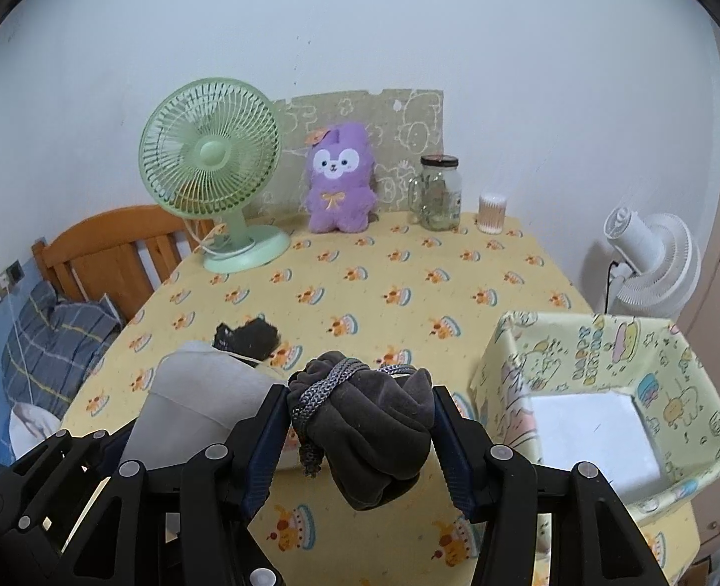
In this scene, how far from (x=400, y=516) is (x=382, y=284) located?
0.985 ft

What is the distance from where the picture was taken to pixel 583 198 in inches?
23.47

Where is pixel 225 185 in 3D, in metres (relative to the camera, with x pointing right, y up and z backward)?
(-0.190, 0.156, -0.390)

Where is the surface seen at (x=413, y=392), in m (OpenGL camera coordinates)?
(0.019, -0.034, -0.103)

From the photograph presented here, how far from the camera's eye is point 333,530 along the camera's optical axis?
0.545 feet

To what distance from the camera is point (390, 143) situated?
59.1cm

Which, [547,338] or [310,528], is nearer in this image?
[310,528]

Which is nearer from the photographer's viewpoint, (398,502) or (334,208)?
(398,502)

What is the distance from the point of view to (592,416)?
0.202m

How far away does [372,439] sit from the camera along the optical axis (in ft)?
0.288

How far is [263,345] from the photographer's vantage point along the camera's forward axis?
312 mm

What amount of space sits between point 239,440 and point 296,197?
0.654 metres

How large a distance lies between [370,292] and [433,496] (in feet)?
0.899

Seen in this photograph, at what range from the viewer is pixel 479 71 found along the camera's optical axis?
47.8 cm

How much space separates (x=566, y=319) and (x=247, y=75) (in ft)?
2.288

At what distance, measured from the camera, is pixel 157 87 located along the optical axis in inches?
19.33

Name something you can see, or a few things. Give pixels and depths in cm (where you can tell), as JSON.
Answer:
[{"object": "purple plush toy", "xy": [337, 179], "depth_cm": 54.3}, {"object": "glass jar", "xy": [438, 191]}, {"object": "green desk fan", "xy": [212, 161], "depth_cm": 35.5}, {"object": "cotton-swab tub", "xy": [491, 213], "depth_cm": 53.9}, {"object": "yellow tablecloth", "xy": [386, 281], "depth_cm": 43.0}, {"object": "dark grey drawstring bag", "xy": [376, 432], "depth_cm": 8.9}]

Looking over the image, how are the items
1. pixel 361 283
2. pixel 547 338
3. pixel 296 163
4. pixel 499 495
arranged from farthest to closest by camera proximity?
pixel 296 163
pixel 361 283
pixel 547 338
pixel 499 495
